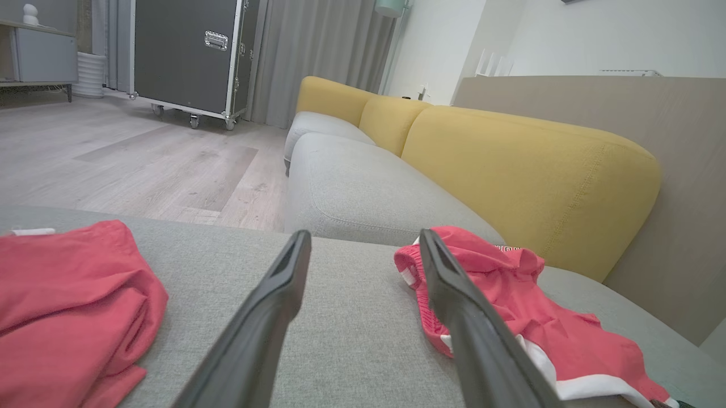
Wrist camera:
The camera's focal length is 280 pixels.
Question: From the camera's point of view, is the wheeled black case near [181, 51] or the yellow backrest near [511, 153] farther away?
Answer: the wheeled black case

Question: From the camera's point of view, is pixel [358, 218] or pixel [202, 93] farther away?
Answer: pixel [202, 93]

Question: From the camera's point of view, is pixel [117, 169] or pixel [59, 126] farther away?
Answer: pixel [59, 126]

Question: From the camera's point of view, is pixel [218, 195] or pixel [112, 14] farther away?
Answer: pixel [112, 14]

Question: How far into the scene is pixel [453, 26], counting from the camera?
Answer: 1.91 metres

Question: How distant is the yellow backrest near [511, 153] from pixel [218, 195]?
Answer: 1.19 metres

